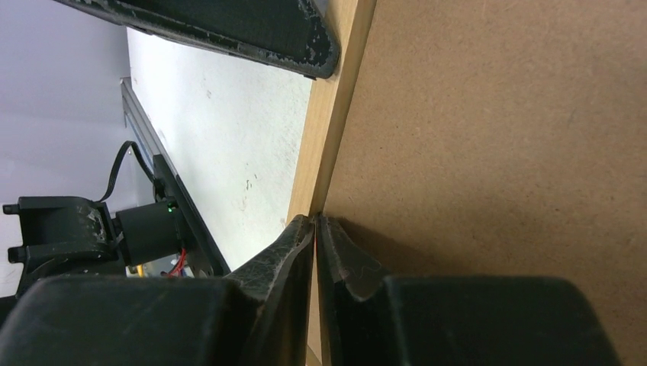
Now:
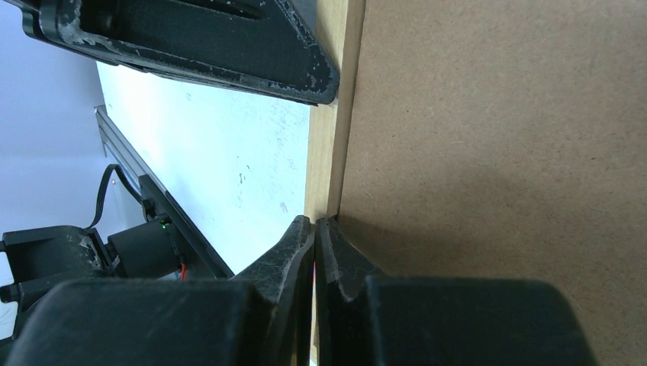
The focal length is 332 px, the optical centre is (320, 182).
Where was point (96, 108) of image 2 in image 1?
[122, 79]
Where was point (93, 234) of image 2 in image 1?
[102, 208]
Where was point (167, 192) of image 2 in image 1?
[178, 176]
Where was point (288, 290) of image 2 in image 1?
on the gripper
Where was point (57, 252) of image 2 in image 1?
[65, 222]
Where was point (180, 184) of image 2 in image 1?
[191, 172]
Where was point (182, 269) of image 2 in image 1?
[182, 253]
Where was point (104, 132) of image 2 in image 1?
[126, 103]
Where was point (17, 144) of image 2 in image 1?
[43, 104]
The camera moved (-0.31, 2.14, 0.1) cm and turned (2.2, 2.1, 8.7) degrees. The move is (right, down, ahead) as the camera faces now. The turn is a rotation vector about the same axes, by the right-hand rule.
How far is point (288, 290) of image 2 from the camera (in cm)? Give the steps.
Match in image 1: it moves with the camera, so can't triangulate
Estimated depth ≈ 7.3 cm
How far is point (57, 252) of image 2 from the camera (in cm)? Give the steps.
Match in image 1: (65, 222)
Lens distortion: small
Without the rotation = (65, 222) rotated by (-2.2, -2.1, -8.7) degrees = (53, 277)
Parallax in y = 277 - 252 = 25 px
Pixels from centre = 277 - 182 = 95 px
Depth = (focal length * move down - pixels from centre * move ahead) / parallax = (332 * 2.14 - 95 * 0.1) / 25 = (710.48 - 9.5) / 25 = 700.98 / 25 = 28.0 cm
